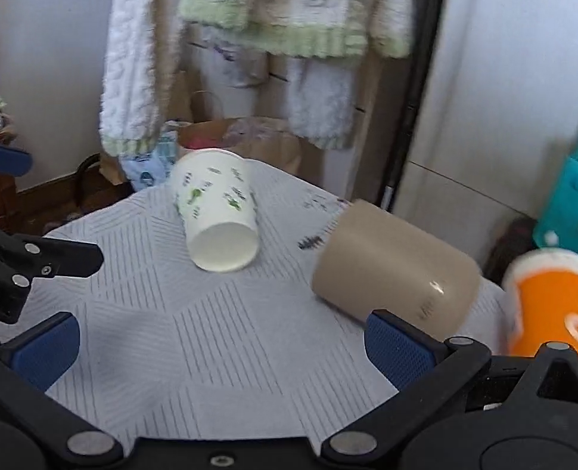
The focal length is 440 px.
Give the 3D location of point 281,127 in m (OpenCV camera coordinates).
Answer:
(-0.016, -0.274, 1.120)

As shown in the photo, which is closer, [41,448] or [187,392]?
[41,448]

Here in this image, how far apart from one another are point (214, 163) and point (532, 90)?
0.771 meters

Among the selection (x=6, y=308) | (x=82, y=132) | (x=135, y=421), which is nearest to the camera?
(x=6, y=308)

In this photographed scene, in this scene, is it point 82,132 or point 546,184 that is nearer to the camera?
point 546,184

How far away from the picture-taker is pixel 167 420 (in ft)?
0.756

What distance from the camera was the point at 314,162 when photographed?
1295 mm

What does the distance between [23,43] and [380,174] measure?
119.6cm

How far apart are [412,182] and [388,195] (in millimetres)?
91

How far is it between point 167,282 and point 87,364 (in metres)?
0.093

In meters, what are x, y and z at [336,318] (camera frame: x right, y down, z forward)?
(0.036, 0.061, 0.319)

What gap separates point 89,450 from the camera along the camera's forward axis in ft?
0.170

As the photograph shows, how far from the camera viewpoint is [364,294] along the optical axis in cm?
28.6

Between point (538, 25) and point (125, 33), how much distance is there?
85.0 centimetres

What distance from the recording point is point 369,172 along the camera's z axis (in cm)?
134.6

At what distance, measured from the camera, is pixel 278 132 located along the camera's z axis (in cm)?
110.2

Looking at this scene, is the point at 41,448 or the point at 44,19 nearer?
the point at 41,448

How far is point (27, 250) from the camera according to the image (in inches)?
6.50

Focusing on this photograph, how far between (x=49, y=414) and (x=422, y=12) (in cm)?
100.8

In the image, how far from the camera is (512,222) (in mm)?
909

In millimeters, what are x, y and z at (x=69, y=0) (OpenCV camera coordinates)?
(-657, -729, 1109)

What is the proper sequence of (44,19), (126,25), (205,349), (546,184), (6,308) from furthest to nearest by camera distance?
(44,19), (546,184), (126,25), (205,349), (6,308)

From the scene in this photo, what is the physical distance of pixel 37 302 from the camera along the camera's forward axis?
0.897 feet
